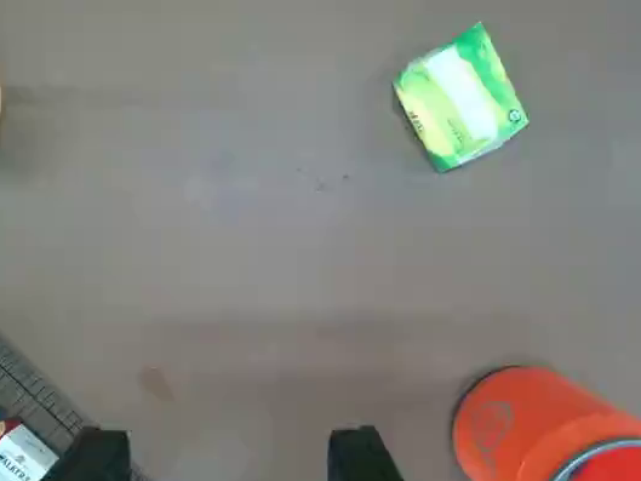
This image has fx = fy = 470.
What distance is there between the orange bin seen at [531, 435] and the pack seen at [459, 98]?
about 0.374 meters
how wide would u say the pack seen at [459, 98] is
about 0.118 meters
